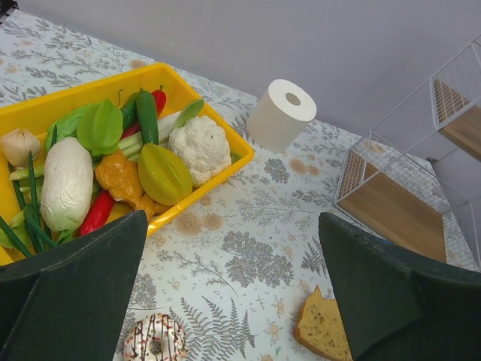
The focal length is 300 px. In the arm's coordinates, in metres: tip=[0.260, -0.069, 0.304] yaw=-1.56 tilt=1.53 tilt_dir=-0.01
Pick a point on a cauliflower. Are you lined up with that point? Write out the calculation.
Cauliflower: at (201, 144)
Where the gripper would land if it went straight down: (138, 321)
Gap right in the image ≈ 0.033 m
Gap up in the image ≈ 0.233 m
Image right, in the arm's axes = (cos(yaw), sin(yaw)) = (cos(-1.56), sin(-1.56)) = (0.011, -1.000)
Image up, in the arm's axes = (-sin(yaw), cos(yaw)) = (1.000, 0.011)
Move = gap right × image right + gap up × image up = 0.033 × (0.011, -1.000) + 0.233 × (1.000, 0.011) = (0.233, -0.030) m
Goal = tip + move = (0.260, -0.069) + (0.233, -0.030) = (0.493, -0.099) m
Distance to move = √(0.233² + (-0.030)²) = 0.235 m
Lined up (within 0.02 m)? 0.235 ≥ 0.02, so no
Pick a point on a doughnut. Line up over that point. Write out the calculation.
Doughnut: at (155, 338)
Where the gripper would land if it went straight down: (138, 321)
Gap right in the image ≈ 0.023 m
Gap up in the image ≈ -0.017 m
Image right, in the arm's axes = (cos(yaw), sin(yaw)) = (cos(-1.56), sin(-1.56)) = (0.011, -1.000)
Image up, in the arm's axes = (-sin(yaw), cos(yaw)) = (1.000, 0.011)
Move = gap right × image right + gap up × image up = 0.023 × (0.011, -1.000) + (-0.017) × (1.000, 0.011) = (-0.017, -0.023) m
Goal = tip + move = (0.260, -0.069) + (-0.017, -0.023) = (0.243, -0.092) m
Distance to move = √((-0.017)² + (-0.023)²) = 0.029 m
Lined up to begin with (within 0.02 m)? 0.029 ≥ 0.02, so no
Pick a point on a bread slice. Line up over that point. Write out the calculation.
Bread slice: at (319, 332)
Where the gripper would land if it went straight down: (138, 321)
Gap right in the image ≈ 0.254 m
Gap up in the image ≈ 0.007 m, ignoring height (the point only appears below the landing spot because of the viewpoint)
Image right, in the arm's axes = (cos(yaw), sin(yaw)) = (cos(-1.56), sin(-1.56)) = (0.011, -1.000)
Image up, in the arm's axes = (-sin(yaw), cos(yaw)) = (1.000, 0.011)
Move = gap right × image right + gap up × image up = 0.254 × (0.011, -1.000) + 0.007 × (1.000, 0.011) = (0.010, -0.254) m
Goal = tip + move = (0.260, -0.069) + (0.010, -0.254) = (0.270, -0.323) m
Distance to move = √(0.010² + (-0.254)²) = 0.254 m
Lined up to begin with (within 0.02 m)? 0.254 ≥ 0.02, so no
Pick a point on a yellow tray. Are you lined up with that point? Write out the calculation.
Yellow tray: at (34, 114)
Where the gripper would land if it went straight down: (138, 321)
Gap right in the image ≈ -0.192 m
Gap up in the image ≈ 0.236 m
Image right, in the arm's axes = (cos(yaw), sin(yaw)) = (cos(-1.56), sin(-1.56)) = (0.011, -1.000)
Image up, in the arm's axes = (-sin(yaw), cos(yaw)) = (1.000, 0.011)
Move = gap right × image right + gap up × image up = -0.192 × (0.011, -1.000) + 0.236 × (1.000, 0.011) = (0.234, 0.195) m
Goal = tip + move = (0.260, -0.069) + (0.234, 0.195) = (0.494, 0.126) m
Distance to move = √(0.234² + 0.195²) = 0.305 m
Lined up (within 0.02 m)? 0.305 ≥ 0.02, so no
